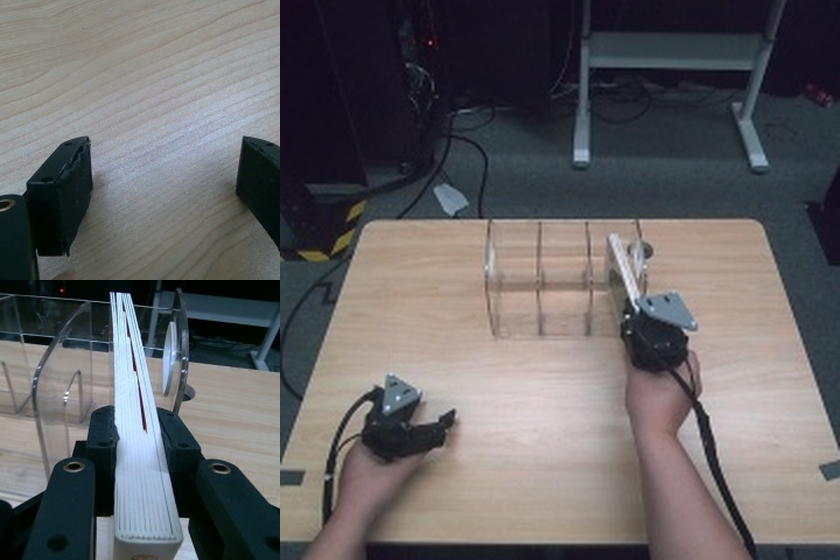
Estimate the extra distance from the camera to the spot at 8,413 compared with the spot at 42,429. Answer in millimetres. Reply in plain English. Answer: The depth of the spot at 8,413 exceeds that of the spot at 42,429 by 131 mm.
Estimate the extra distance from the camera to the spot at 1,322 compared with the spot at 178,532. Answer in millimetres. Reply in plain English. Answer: The depth of the spot at 1,322 exceeds that of the spot at 178,532 by 155 mm.
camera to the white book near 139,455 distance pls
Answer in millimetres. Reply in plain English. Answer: The camera sees the white book near 139,455 at a depth of 86 mm.
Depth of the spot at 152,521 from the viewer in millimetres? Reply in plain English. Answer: The distance from the camera to the spot at 152,521 comes out to 69 mm.
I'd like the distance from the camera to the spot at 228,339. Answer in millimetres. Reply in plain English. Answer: From the viewpoint of this photo, the spot at 228,339 is 1928 mm away.
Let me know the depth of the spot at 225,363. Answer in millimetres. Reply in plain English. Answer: The spot at 225,363 lies at roughly 1688 mm from the camera.
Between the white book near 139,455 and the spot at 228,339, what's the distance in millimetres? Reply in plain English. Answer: Going straight from the white book near 139,455 to the spot at 228,339 covers 2040 mm.
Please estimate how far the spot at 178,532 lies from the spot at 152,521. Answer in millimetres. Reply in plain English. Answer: Measured point to point, the spot at 178,532 and the spot at 152,521 are 7 mm apart.
